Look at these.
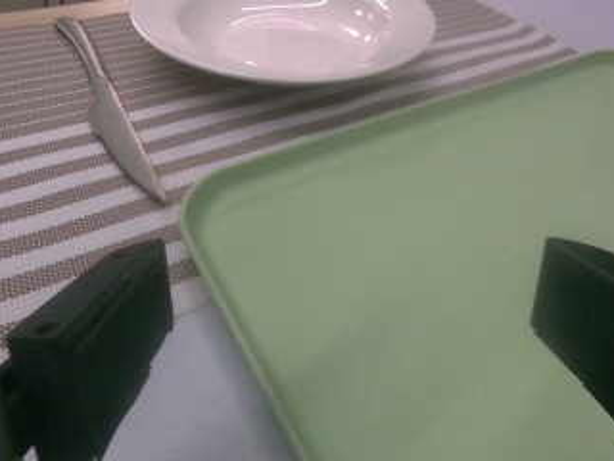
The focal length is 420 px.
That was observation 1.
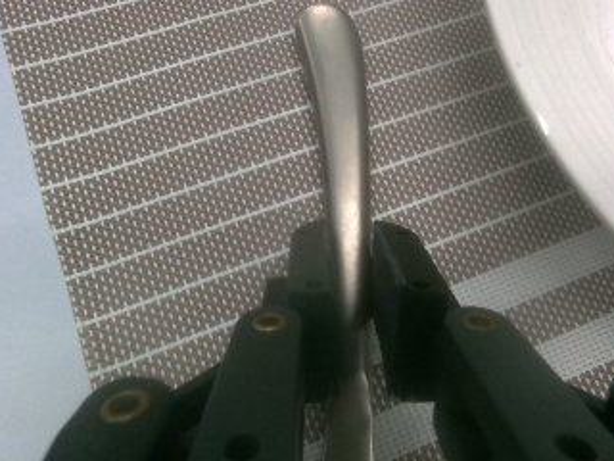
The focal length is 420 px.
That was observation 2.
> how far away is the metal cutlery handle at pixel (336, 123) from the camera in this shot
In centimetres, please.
10.7 cm
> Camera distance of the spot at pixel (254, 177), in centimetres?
11.7 cm
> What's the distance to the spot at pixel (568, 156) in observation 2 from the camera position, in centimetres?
8.5 cm
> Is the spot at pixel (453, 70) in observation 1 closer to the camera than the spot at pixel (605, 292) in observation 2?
No
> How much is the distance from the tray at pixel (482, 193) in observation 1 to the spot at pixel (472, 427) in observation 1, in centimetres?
12.5 cm
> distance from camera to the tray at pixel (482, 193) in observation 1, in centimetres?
22.4 cm
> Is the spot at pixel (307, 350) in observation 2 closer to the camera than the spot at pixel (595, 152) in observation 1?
Yes
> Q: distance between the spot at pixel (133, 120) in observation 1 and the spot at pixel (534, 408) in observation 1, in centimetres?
25.1 cm
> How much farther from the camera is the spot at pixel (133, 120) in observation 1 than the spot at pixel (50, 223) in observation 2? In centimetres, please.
14.1 cm
